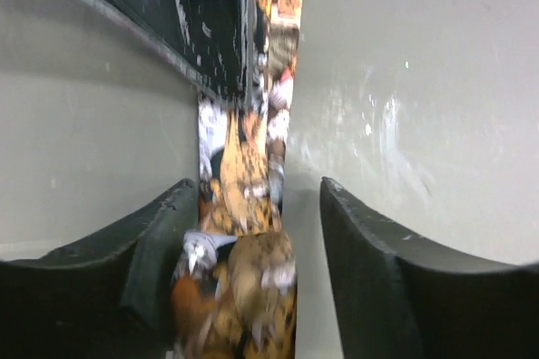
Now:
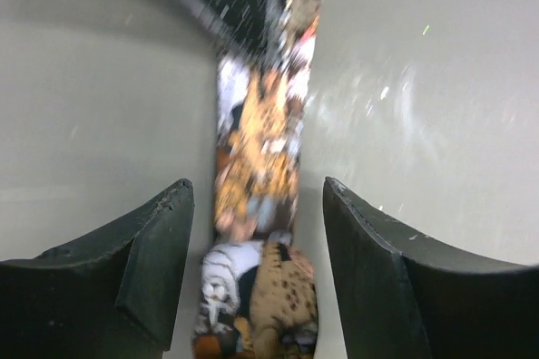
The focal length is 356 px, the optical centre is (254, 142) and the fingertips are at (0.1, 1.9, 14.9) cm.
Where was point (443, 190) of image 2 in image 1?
[433, 227]
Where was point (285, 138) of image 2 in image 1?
[267, 183]
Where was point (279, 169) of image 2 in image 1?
[261, 214]
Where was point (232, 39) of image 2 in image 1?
[207, 86]
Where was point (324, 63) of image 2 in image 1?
[304, 102]
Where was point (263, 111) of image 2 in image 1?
[244, 155]
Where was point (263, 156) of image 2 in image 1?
[246, 200]
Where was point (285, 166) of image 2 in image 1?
[268, 211]
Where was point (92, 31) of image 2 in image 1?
[73, 79]
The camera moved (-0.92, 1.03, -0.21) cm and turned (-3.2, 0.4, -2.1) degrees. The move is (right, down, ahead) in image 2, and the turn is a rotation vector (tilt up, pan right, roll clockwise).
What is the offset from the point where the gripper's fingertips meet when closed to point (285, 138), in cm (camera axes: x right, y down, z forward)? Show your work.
Same point in image 1: (267, 183)
Lens distortion: small
Corrected for the turn = (267, 183) rotated by (3.2, -0.4, 2.1) degrees = (263, 163)
Shift in y = 163 - 138 = 25 px
Pixels from centre = 163 - 142 = 21 px
Depth = (focal length * move down - pixels from centre * move ahead) / shift = (356 * 1.03 - 21 * (-0.21)) / 25 = (366.68 - (-4.41)) / 25 = 371.09 / 25 = 14.8 cm
Right of the camera = (x - centre x) * depth / focal length = (285 - 254) * 14.8 / 356 = 1.3 cm
Down from the camera = (y - centre y) * depth / focal length = (138 - 142) * 14.8 / 356 = -0.2 cm
Offset = (right, down, depth) - fingertips = (1.3, -0.2, 14.8) - (0.1, 1.9, 14.9) = (1.2, -2.1, -0.1) cm
If I closed now, would that point be between the fingertips? no
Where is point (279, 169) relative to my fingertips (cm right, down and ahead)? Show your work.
Same point in image 1: (261, 214)
Lens distortion: small
Corrected for the turn = (261, 214) rotated by (3.2, -0.4, 2.1) degrees = (256, 194)
Shift in y = 194 - 169 = 25 px
Pixels from centre = 194 - 142 = 52 px
Depth = (focal length * move down - pixels from centre * move ahead) / shift = (356 * 1.03 - 52 * (-0.21)) / 25 = (366.68 - (-10.92)) / 25 = 377.6 / 25 = 15.1 cm
Right of the camera = (x - centre x) * depth / focal length = (279 - 254) * 15.1 / 356 = 1.1 cm
Down from the camera = (y - centre y) * depth / focal length = (169 - 142) * 15.1 / 356 = 1.1 cm
Offset = (right, down, depth) - fingertips = (1.1, 1.1, 15.1) - (0.1, 1.9, 14.9) = (1.0, -0.8, 0.2) cm
If I closed now, would that point be between the fingertips? maybe
